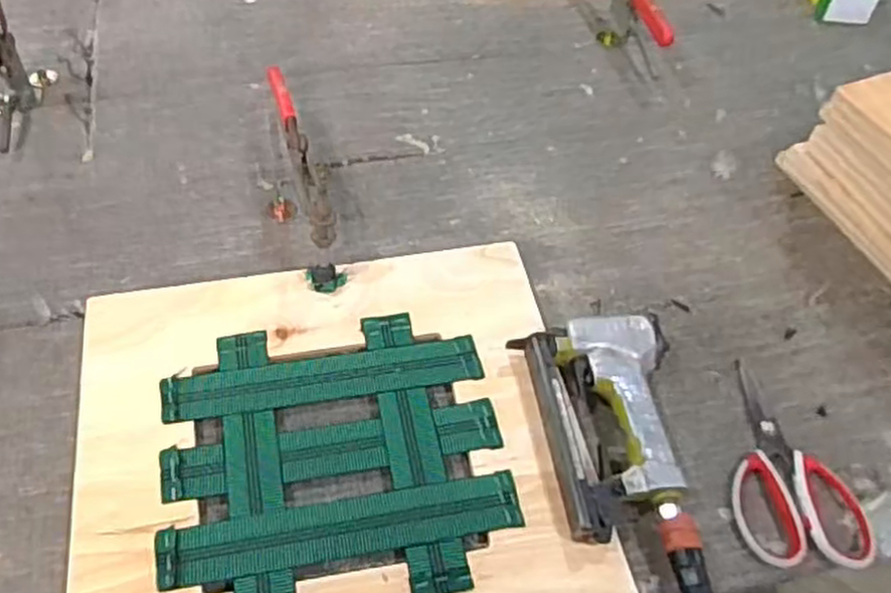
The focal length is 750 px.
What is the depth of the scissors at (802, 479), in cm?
63.6
